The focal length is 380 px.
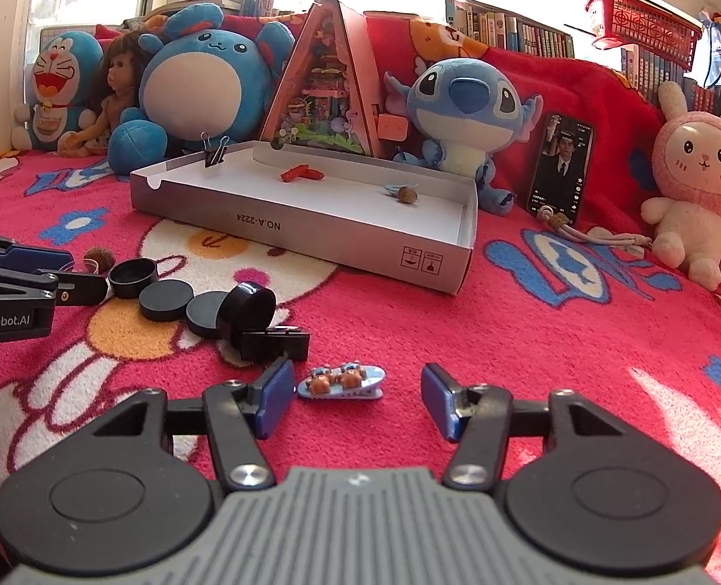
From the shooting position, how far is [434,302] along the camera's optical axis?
242 millimetres

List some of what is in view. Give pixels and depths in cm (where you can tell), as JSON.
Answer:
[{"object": "black binder clip", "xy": [274, 344], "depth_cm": 17.5}, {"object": "phone", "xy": [562, 167], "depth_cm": 45.2}, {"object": "pink bunny", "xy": [693, 182]}]

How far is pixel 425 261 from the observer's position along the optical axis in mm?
243

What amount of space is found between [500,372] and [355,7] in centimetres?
78.9

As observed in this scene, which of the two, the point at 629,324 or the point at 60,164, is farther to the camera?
the point at 60,164

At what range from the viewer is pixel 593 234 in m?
0.430

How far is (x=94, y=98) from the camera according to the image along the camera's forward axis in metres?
0.483

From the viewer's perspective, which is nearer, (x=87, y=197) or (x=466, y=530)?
(x=466, y=530)

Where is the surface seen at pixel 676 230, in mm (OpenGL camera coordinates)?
(427, 78, -369)

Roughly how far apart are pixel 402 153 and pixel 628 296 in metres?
0.304

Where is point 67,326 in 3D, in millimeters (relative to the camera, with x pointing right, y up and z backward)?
(-166, -21, -166)

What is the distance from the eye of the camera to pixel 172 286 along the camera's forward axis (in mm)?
202

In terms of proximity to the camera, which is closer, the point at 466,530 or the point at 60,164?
the point at 466,530

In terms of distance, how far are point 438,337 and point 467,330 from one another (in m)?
0.023

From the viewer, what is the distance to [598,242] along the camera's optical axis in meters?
0.385

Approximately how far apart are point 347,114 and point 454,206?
17.6 centimetres

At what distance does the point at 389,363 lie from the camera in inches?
7.46

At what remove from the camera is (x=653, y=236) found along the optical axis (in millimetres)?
423
